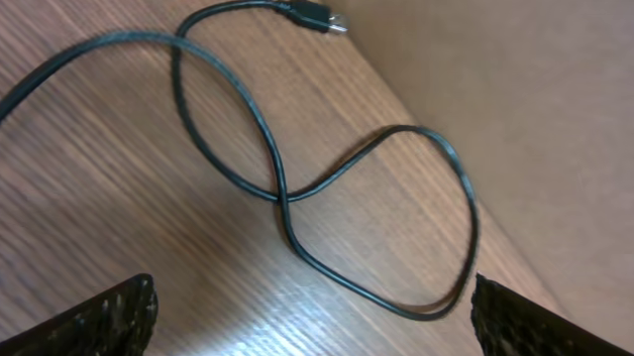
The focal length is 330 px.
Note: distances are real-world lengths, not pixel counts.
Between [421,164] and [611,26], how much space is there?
131 millimetres

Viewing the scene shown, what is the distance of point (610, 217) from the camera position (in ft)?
0.643

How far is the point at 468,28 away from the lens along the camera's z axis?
0.179 meters

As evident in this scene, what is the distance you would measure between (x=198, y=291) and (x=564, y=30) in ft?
0.722

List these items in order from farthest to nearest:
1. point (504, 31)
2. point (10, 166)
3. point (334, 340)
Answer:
point (334, 340) > point (504, 31) > point (10, 166)

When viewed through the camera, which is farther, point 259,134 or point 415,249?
point 415,249

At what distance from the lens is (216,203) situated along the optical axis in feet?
0.598

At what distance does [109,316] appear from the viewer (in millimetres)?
74

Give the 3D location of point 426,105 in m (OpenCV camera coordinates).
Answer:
(0.078, -0.052, 0.232)

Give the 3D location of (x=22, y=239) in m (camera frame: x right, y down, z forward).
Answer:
(-0.131, 0.027, 0.145)

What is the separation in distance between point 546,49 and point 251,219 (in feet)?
0.582

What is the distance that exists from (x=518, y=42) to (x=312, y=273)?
0.169 meters

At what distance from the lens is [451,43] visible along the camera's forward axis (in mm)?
191

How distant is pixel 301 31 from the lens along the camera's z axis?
22.6 cm

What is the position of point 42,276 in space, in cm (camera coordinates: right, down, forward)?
(-12.2, 4.4, 14.6)

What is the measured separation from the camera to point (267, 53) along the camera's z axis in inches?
8.35

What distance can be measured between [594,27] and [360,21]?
128mm

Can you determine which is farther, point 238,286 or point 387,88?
point 387,88

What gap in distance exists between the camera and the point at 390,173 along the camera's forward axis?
0.235 m

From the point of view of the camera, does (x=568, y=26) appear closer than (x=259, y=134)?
Yes

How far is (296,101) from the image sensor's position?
214 mm

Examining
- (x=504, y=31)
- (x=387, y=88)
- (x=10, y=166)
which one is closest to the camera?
(x=10, y=166)

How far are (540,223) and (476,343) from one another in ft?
0.328
